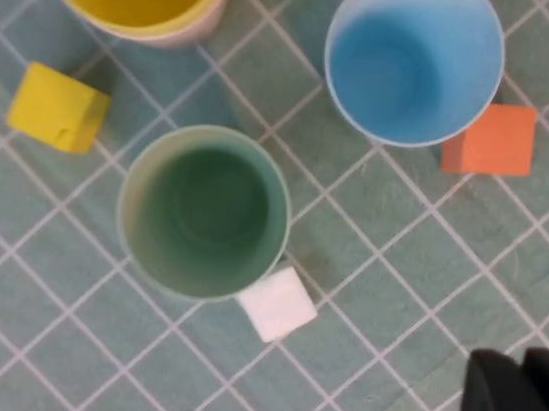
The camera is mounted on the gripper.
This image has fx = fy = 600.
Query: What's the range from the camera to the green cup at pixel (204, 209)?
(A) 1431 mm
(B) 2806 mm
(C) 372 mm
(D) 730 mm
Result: C
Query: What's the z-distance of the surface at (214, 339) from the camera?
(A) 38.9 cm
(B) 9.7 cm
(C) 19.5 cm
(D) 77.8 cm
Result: A
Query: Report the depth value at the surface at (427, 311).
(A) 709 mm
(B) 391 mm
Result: B
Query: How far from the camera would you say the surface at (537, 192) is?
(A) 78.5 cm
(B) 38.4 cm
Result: B
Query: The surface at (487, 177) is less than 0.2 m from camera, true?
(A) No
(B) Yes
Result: A
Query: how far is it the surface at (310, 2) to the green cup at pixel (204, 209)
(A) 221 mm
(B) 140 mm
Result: B
